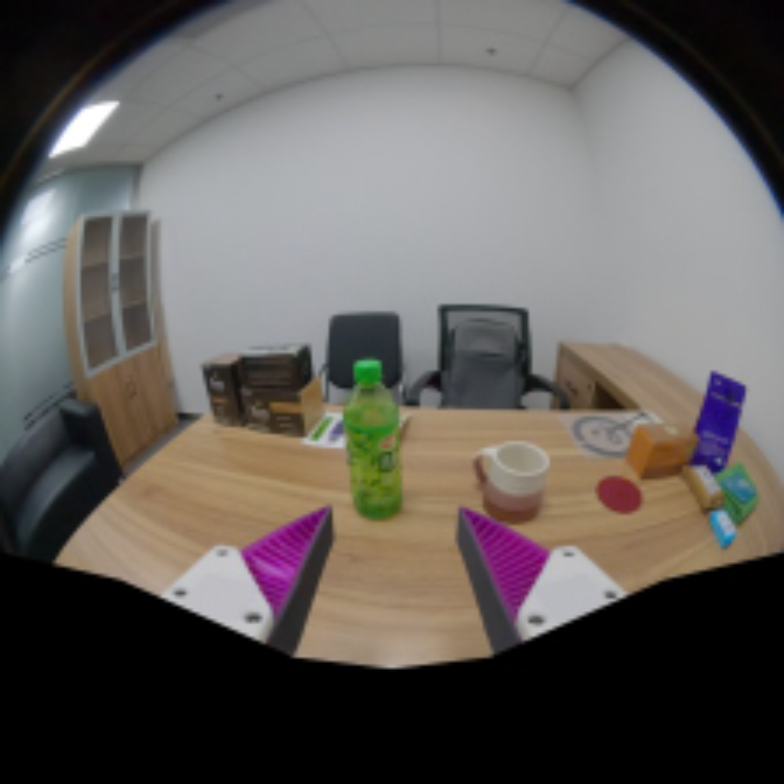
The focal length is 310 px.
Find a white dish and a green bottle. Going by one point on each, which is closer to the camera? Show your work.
White dish: pixel (607, 435), depth ≈ 57.4 cm
Green bottle: pixel (372, 439), depth ≈ 38.6 cm
Depths: 38.6 < 57.4
Answer: green bottle
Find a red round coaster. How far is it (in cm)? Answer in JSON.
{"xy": [621, 498], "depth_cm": 40.0}
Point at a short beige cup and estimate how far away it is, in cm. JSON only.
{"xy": [516, 474], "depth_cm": 37.6}
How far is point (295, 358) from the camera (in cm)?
59.5
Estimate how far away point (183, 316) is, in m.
2.007
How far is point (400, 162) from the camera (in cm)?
143.2
